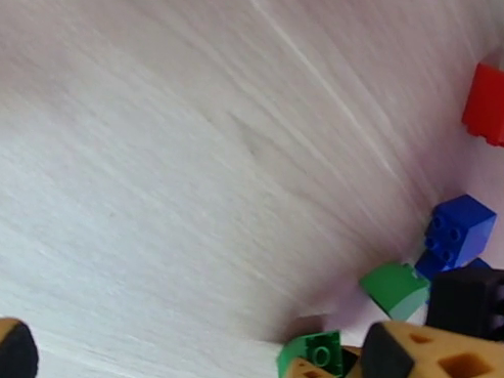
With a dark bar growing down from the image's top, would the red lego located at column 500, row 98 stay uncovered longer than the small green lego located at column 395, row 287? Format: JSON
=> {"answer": "no"}
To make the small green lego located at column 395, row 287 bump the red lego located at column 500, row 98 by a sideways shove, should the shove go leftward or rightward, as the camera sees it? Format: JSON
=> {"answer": "rightward"}
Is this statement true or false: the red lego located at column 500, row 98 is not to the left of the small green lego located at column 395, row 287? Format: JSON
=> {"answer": "true"}
